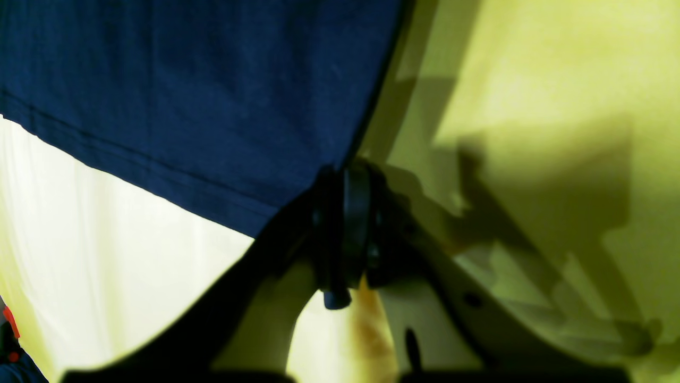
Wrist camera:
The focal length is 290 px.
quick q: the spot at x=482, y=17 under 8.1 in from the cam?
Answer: yes
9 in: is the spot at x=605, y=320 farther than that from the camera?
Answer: no
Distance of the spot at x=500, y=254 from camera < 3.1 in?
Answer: no
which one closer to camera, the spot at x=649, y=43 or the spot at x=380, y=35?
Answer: spot at x=649, y=43
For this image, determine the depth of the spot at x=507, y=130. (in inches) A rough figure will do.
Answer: 4
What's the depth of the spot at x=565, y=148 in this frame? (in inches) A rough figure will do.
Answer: 4
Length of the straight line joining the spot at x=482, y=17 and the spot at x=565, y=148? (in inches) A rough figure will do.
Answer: 2
